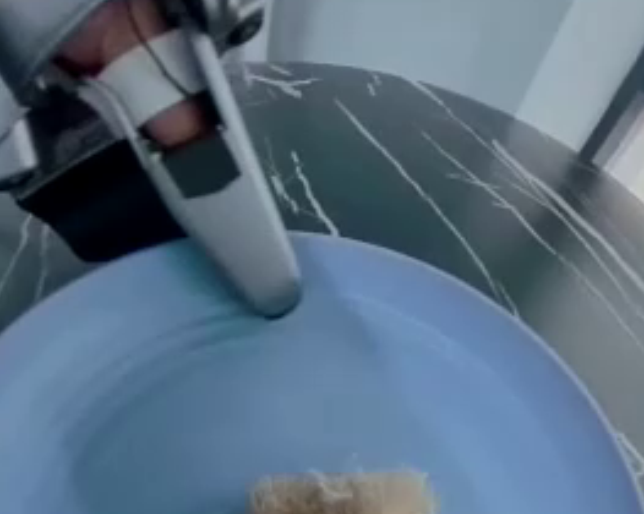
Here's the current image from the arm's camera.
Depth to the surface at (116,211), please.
142 millimeters.
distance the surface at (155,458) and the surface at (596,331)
260 millimeters.
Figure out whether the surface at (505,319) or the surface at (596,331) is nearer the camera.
The surface at (505,319).
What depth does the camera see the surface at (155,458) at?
110 millimeters.
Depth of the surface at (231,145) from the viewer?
119 millimeters.
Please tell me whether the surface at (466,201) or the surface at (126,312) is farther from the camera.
The surface at (466,201).
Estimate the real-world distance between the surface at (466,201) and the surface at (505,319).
168 millimeters.
